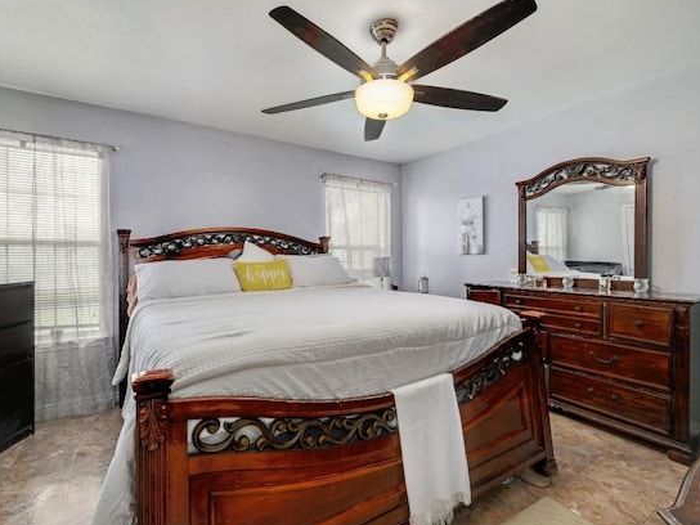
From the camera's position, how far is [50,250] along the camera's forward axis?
2597mm

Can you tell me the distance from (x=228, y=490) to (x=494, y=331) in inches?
57.2

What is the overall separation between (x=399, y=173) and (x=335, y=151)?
109 cm

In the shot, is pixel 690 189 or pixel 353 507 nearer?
pixel 353 507

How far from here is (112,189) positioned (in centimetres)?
289

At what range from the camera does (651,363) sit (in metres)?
2.43

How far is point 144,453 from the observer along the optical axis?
90cm

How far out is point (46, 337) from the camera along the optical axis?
8.44 feet

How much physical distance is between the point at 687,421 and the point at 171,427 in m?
2.92

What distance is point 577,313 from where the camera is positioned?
9.14ft

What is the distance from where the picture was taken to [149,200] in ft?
10.1

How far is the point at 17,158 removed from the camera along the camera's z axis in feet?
8.10

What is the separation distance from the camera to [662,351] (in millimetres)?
2392

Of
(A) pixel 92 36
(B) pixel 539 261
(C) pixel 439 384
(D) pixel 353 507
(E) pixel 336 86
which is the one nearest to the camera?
(D) pixel 353 507

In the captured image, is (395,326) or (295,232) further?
(295,232)

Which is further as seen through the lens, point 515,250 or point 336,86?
point 515,250

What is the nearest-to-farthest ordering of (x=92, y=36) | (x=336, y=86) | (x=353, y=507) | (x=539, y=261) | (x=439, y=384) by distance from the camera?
(x=353, y=507)
(x=439, y=384)
(x=92, y=36)
(x=336, y=86)
(x=539, y=261)

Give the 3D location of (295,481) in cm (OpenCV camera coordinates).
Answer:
(-18, 72, 114)

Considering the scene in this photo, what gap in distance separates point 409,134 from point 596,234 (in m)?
1.92

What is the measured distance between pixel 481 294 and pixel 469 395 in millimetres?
1879

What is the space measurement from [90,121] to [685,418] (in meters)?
4.75

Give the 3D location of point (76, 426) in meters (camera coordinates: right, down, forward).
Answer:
(-2.01, 1.20, 2.43)

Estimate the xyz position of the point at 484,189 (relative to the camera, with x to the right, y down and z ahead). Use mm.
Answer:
(1455, -798, 3948)
